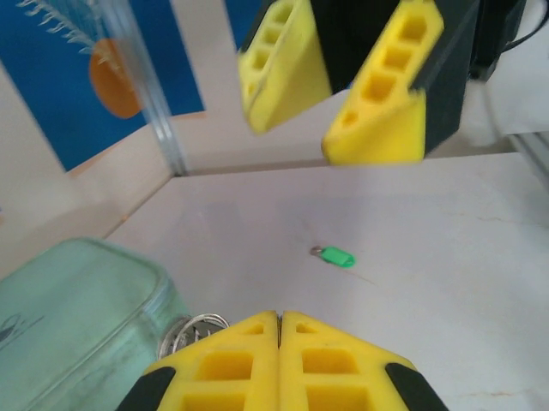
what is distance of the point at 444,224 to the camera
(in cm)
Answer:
Roughly 44.0 cm from the viewpoint.
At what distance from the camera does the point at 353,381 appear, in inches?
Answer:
2.4 in from the camera.
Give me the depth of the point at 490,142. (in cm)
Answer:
Roughly 63.2 cm from the viewpoint.
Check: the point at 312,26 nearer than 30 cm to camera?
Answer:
yep
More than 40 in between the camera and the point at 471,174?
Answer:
nope
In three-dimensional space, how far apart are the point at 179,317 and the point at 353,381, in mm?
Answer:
310 mm
